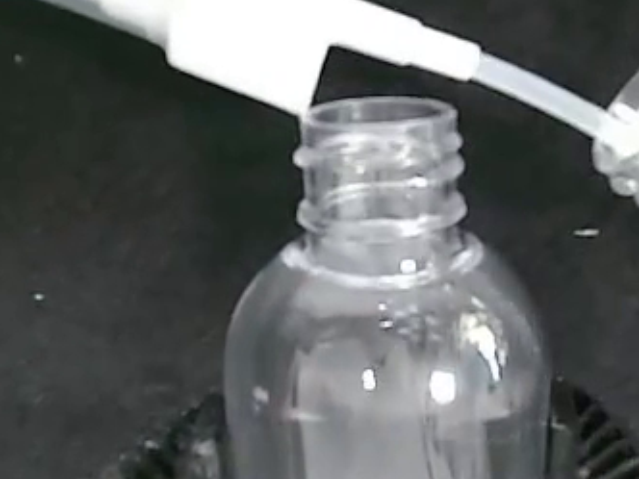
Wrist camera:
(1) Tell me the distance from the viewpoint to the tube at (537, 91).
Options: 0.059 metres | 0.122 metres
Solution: 0.122 metres
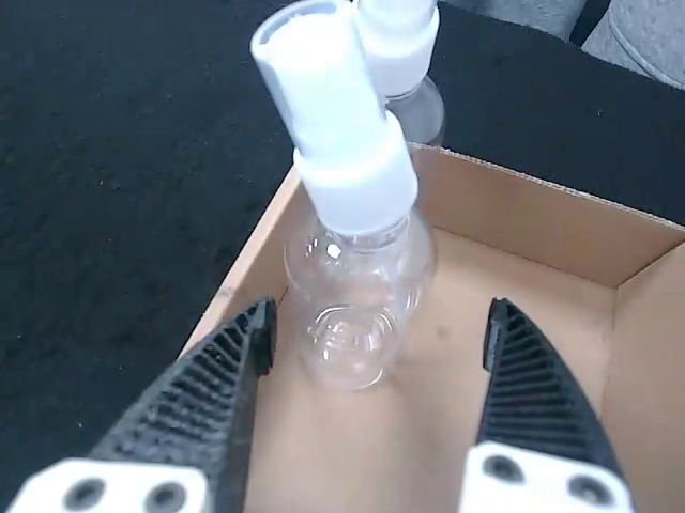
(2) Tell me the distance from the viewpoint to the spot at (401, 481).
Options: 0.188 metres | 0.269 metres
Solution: 0.188 metres
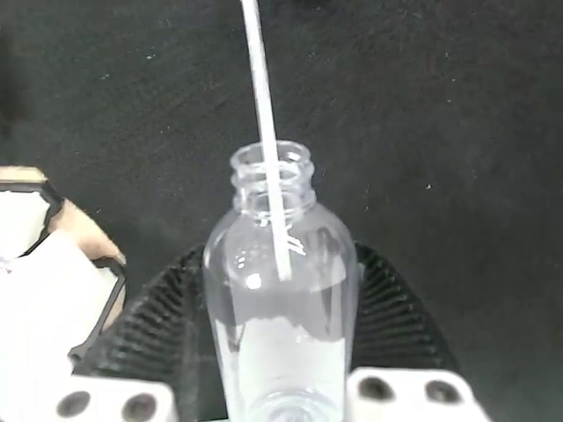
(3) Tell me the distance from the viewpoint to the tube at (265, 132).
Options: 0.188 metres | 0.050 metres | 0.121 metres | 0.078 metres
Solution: 0.188 metres
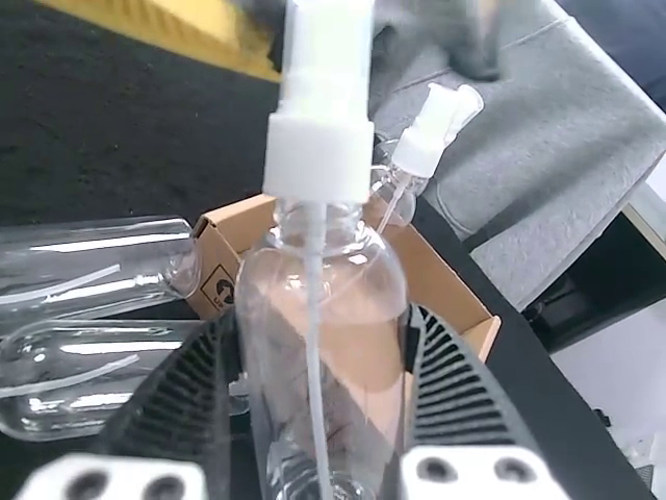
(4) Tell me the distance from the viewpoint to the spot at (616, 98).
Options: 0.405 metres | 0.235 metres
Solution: 0.405 metres
